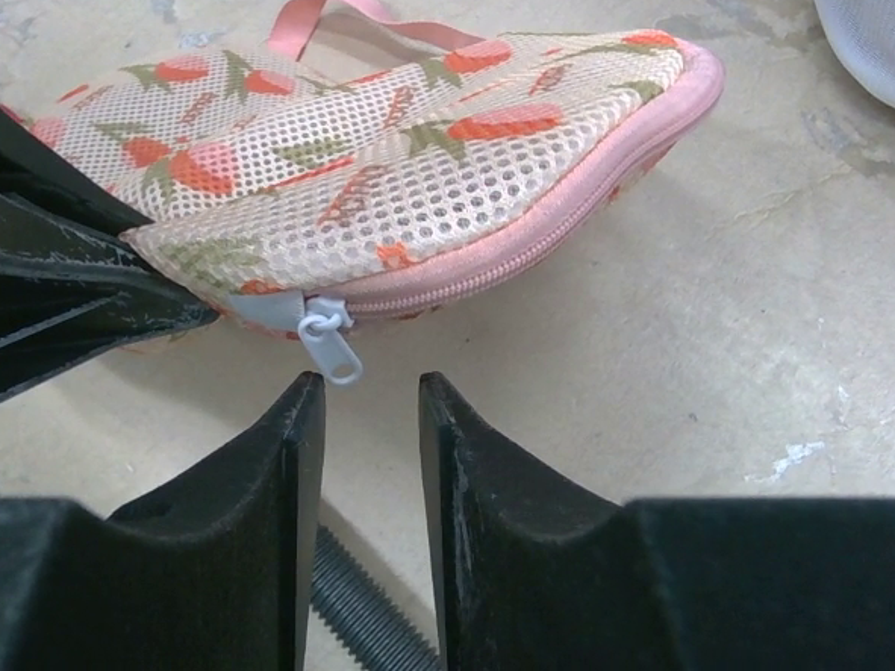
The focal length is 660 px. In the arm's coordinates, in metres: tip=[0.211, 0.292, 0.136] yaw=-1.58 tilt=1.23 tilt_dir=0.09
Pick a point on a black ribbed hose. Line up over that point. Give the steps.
Black ribbed hose: pixel (367, 621)
Where the gripper would land: (370, 385)
Error right in the image ≈ -0.030 m
Error up in the image ≈ -0.062 m
Image right, in the arm's axes = (cos(yaw), sin(yaw)) = (cos(-1.58), sin(-1.58)) = (-0.009, -1.000)
Image up, in the arm's axes = (-sin(yaw), cos(yaw)) = (1.000, -0.009)
Move = error right × image right + error up × image up = -0.030 × (-0.009, -1.000) + (-0.062) × (1.000, -0.009) = (-0.062, 0.031) m
Target = tip + move = (0.211, 0.292) + (-0.062, 0.031) = (0.149, 0.323) m
Distance to move = √((-0.062)² + 0.031²) = 0.069 m
Lined up to begin with (within 0.02 m)? 0.069 ≥ 0.02, so no
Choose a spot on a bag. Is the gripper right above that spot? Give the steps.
Bag: pixel (349, 200)
Where the gripper would land: (370, 385)
Error right in the image ≈ 0.005 m (as if seen from straight overhead; perspective puts the point's pixel left of the landing spot)
Error up in the image ≈ 0.029 m
Image right, in the arm's axes = (cos(yaw), sin(yaw)) = (cos(-1.58), sin(-1.58)) = (-0.009, -1.000)
Image up, in the arm's axes = (-sin(yaw), cos(yaw)) = (1.000, -0.009)
Move = error right × image right + error up × image up = 0.005 × (-0.009, -1.000) + 0.029 × (1.000, -0.009) = (0.029, -0.005) m
Target = tip + move = (0.211, 0.292) + (0.029, -0.005) = (0.240, 0.287) m
Distance to move = √(0.029² + (-0.005)²) = 0.029 m
Lined up (within 0.02 m)? 0.029 ≥ 0.02, so no
